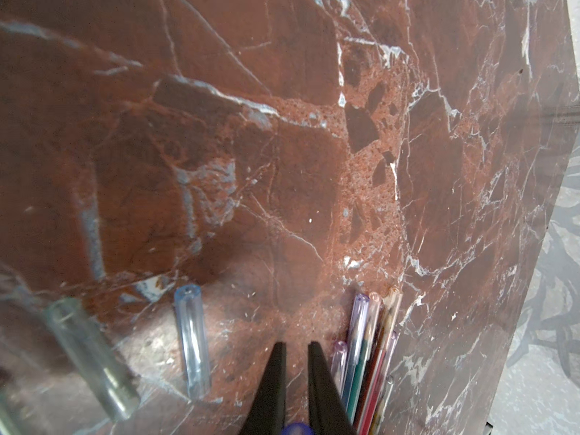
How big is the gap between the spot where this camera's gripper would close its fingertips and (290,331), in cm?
4.7

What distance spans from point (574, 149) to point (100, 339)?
0.885 m

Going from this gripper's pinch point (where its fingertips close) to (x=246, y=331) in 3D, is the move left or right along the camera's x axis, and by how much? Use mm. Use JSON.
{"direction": "left", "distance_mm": 24}

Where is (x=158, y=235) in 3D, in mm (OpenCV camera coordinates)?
(-49, 6, 93)

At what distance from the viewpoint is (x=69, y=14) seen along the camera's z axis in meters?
0.069

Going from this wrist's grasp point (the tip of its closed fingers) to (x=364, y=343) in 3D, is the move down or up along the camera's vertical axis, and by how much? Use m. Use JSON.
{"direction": "down", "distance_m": 0.035}

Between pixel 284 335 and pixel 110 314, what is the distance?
84 millimetres

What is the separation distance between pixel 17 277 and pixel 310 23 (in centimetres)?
13.9

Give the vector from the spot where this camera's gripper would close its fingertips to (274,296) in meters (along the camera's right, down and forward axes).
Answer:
(-0.010, -0.011, 0.034)

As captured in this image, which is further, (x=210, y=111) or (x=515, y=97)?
(x=515, y=97)

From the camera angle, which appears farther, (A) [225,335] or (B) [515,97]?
(B) [515,97]

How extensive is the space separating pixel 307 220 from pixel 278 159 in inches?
1.39

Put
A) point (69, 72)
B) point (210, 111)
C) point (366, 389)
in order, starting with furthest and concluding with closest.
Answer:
1. point (366, 389)
2. point (210, 111)
3. point (69, 72)

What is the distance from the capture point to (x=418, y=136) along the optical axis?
175mm

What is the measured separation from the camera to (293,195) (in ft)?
0.405

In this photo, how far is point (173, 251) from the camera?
9.7 centimetres

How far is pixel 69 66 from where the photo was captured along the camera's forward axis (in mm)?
71

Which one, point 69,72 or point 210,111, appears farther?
point 210,111

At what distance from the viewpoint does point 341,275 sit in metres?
0.157

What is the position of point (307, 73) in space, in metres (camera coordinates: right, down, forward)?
(0.008, -0.063, 0.114)

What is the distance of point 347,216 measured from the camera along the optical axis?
148mm

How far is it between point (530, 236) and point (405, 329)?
41.1 cm

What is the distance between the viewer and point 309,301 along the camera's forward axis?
144mm

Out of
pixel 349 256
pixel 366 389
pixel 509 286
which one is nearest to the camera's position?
pixel 349 256

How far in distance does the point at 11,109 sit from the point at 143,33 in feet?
0.134

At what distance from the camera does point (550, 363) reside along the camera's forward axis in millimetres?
532

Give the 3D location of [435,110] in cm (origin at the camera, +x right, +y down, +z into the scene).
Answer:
(10.9, -7.5, 17.9)
